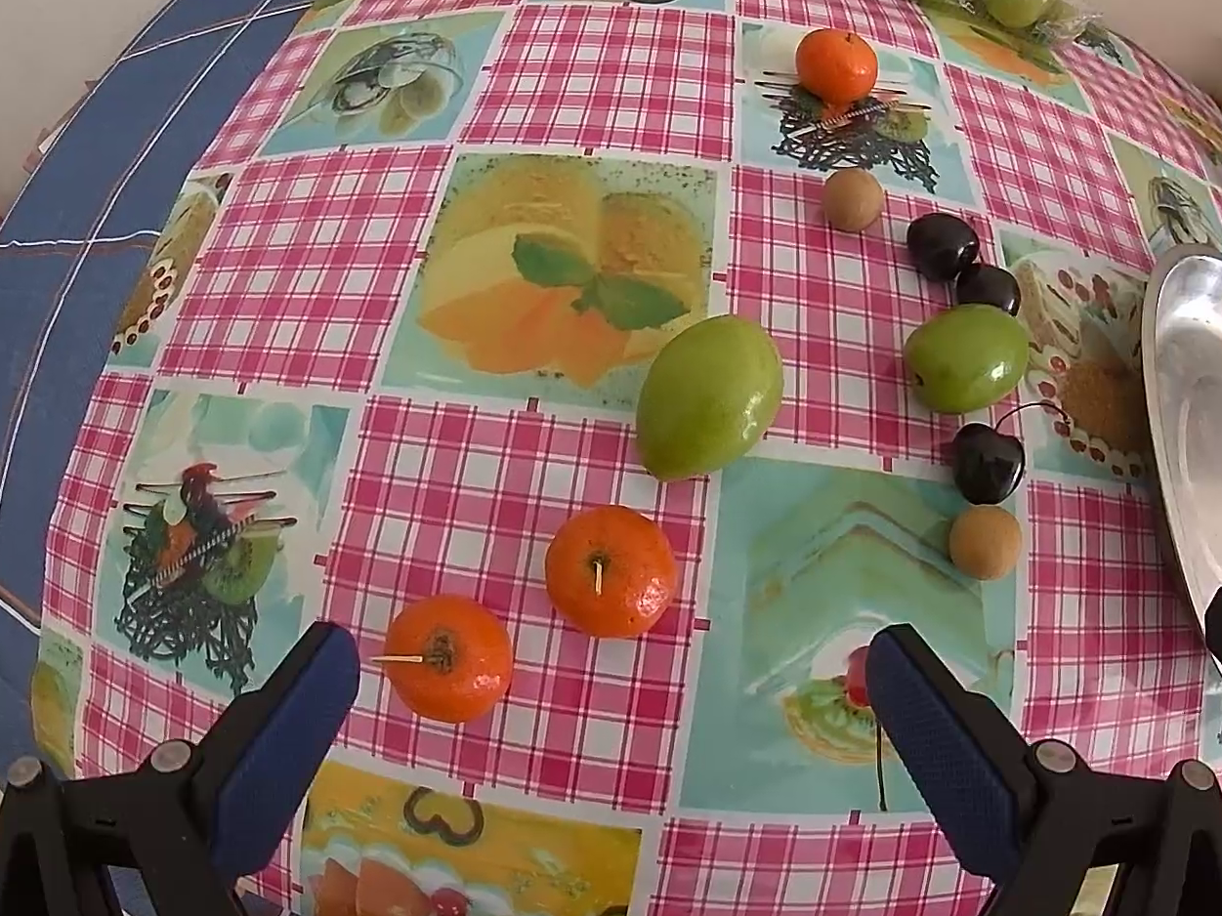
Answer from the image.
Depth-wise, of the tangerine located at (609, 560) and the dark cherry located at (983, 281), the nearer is the tangerine.
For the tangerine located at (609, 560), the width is 0.036 m.
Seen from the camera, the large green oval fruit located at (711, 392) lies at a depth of 0.168 m.
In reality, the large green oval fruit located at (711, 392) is 0.048 m wide.
